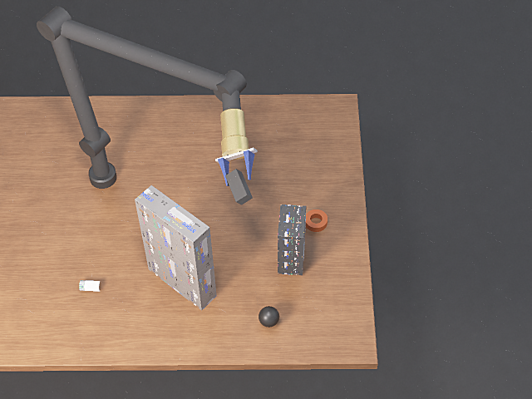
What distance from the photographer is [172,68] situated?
230.0cm

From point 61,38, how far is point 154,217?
0.47m

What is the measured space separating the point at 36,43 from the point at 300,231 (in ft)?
7.49

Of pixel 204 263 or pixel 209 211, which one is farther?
pixel 209 211

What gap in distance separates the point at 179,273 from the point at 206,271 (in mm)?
80

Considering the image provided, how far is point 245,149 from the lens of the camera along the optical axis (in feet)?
7.43

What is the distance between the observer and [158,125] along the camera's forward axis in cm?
280.5

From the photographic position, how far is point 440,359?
3.32 metres

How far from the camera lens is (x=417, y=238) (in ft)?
11.85

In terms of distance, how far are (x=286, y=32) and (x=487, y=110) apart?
0.93 meters

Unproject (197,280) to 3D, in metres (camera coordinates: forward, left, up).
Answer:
(2.328, 0.162, -0.192)

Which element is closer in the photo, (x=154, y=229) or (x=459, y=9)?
(x=154, y=229)

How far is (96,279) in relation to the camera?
2.50 metres

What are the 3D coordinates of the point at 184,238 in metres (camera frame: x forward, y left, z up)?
(2.217, 0.183, -0.089)

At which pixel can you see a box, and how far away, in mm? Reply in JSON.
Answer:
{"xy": [238, 186], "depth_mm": 2240}

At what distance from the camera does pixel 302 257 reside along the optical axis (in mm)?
2429

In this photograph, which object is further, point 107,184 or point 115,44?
point 107,184

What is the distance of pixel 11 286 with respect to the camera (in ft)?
8.16
